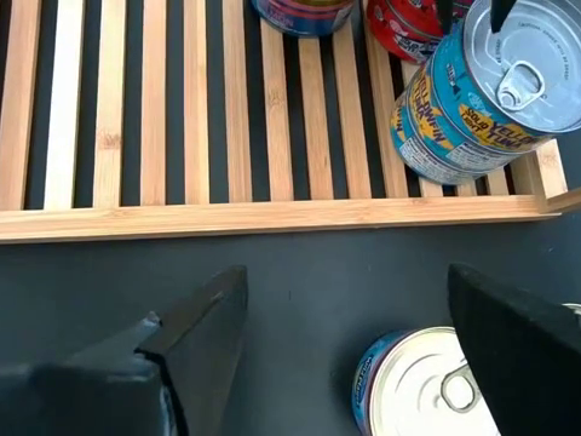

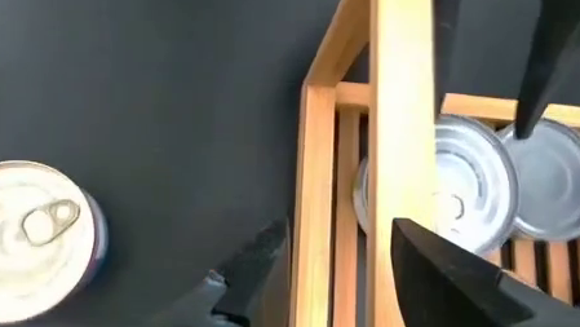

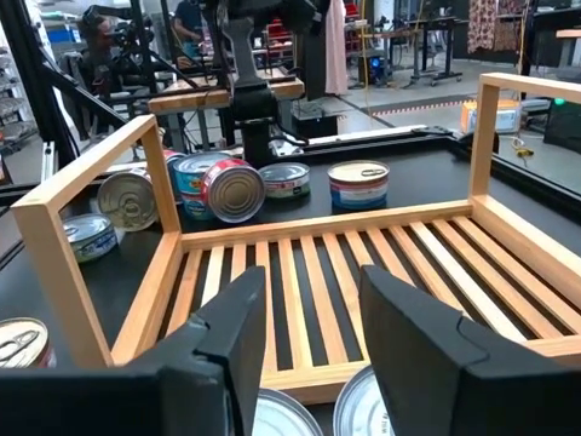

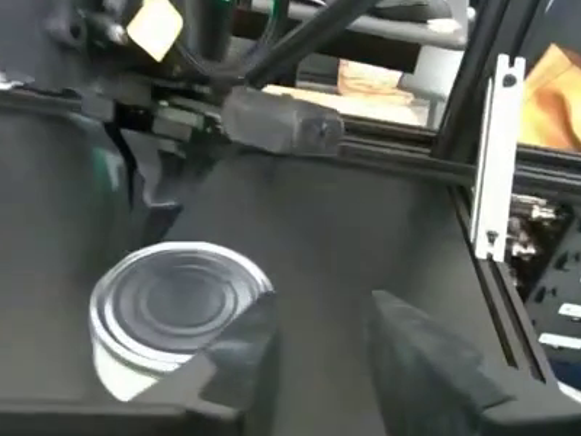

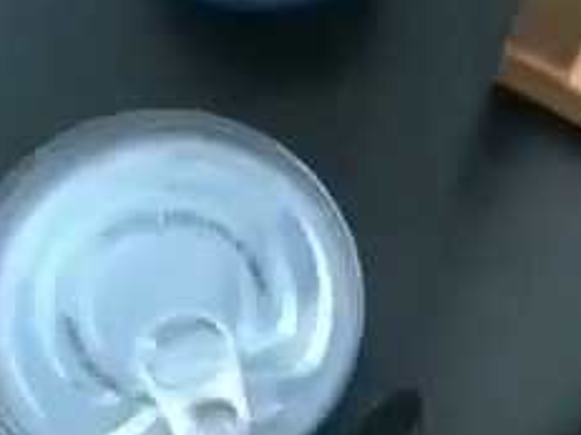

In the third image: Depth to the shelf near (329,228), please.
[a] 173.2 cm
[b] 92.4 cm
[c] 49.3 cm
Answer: [c]
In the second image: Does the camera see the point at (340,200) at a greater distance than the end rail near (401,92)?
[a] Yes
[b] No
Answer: [a]
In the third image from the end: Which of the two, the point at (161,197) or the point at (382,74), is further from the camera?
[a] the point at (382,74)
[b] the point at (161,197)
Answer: [a]
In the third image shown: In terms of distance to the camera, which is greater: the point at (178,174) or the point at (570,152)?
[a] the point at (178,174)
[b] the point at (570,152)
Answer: [b]
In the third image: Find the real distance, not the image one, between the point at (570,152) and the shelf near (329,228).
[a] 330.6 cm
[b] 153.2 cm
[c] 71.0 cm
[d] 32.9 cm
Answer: [a]
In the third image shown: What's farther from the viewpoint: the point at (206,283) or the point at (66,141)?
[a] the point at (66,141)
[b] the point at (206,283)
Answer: [a]
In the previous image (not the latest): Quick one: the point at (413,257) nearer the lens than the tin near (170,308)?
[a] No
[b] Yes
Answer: [a]
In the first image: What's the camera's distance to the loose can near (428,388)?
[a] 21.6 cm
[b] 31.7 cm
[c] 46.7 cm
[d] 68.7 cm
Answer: [a]
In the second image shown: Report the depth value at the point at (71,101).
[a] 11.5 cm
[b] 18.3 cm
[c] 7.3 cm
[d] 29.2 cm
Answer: [d]
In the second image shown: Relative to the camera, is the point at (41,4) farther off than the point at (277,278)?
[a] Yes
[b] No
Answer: [a]
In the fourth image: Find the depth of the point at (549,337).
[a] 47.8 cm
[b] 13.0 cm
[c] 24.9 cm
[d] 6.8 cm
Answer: [a]
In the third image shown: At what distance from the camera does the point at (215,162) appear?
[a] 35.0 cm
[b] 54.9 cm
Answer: [b]
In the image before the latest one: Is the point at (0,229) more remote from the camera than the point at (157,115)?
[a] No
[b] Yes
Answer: [b]
